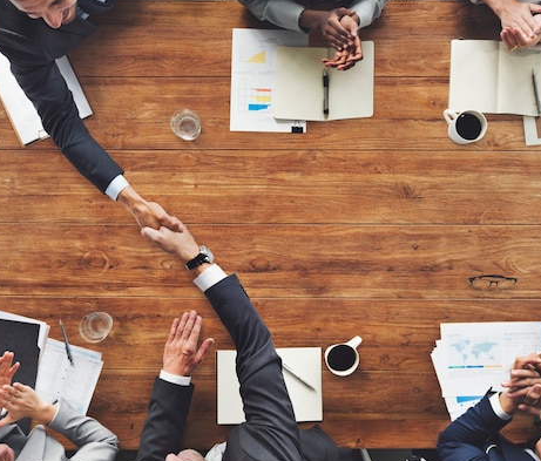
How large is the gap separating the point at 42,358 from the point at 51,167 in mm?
616

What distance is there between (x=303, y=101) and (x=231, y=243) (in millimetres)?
525

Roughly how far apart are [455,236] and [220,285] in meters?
0.78

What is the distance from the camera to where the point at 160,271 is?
5.54 ft

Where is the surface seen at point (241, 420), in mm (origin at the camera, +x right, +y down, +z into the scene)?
(-93, 603, 1651)

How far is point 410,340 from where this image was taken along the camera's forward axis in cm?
167

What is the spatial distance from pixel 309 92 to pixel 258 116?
187mm

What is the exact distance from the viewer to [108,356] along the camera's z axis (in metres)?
1.67

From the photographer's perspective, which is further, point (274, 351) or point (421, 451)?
point (421, 451)

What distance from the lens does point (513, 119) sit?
1.70m

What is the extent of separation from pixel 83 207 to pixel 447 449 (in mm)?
1397

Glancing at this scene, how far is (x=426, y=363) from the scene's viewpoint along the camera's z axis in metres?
1.67

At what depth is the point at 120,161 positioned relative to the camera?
170cm

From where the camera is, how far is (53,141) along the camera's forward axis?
1690 millimetres

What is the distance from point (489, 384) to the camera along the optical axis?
5.39 ft

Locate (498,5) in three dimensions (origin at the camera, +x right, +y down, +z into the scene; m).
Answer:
(0.73, -0.72, 1.65)

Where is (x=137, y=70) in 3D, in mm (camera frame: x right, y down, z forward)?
(-442, -532, 1730)

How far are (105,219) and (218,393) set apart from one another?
0.67 meters

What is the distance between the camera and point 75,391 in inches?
65.3
